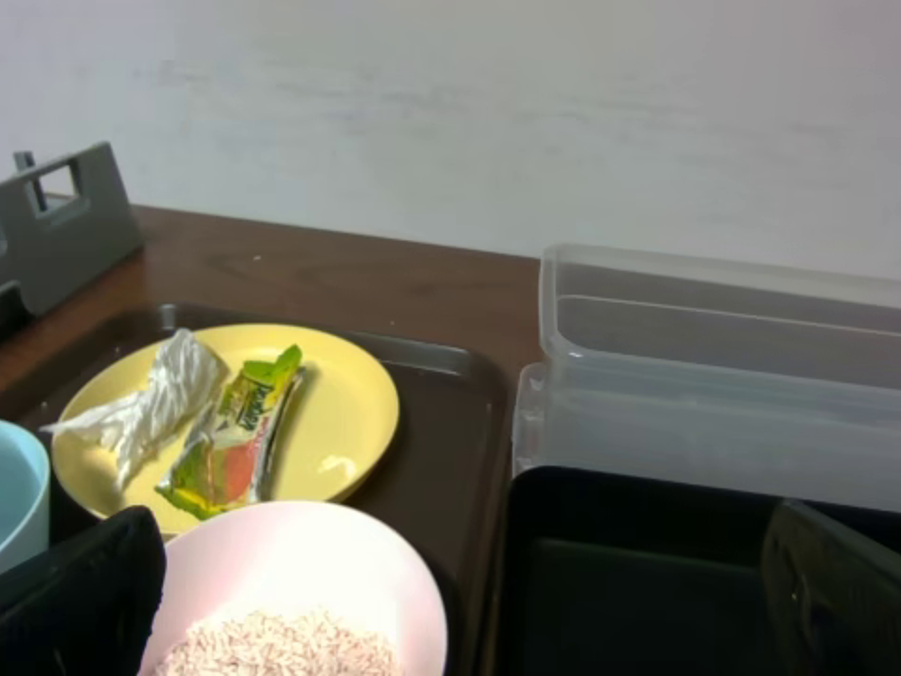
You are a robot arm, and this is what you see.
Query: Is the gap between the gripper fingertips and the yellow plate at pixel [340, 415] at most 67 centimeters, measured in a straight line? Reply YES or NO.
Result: YES.
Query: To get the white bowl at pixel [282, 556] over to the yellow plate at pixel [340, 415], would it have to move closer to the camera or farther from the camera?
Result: Farther.
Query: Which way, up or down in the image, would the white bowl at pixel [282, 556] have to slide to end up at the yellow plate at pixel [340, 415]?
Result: Up.
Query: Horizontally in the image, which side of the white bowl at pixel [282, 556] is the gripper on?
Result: Right.
